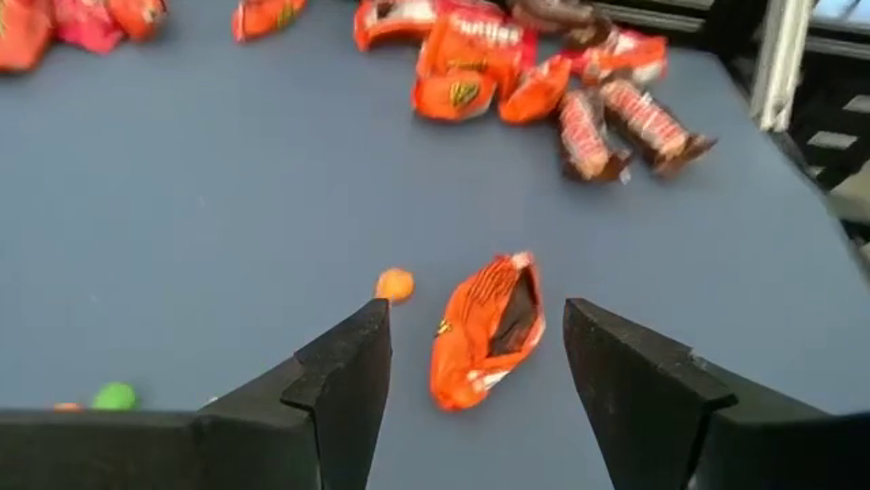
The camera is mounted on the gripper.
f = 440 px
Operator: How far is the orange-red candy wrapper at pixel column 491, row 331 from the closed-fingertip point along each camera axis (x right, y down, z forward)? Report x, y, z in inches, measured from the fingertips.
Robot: 0.5, 0.6, 2.9
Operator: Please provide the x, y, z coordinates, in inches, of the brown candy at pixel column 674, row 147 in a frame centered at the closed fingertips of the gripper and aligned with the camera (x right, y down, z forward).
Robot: 5.5, -3.3, 6.6
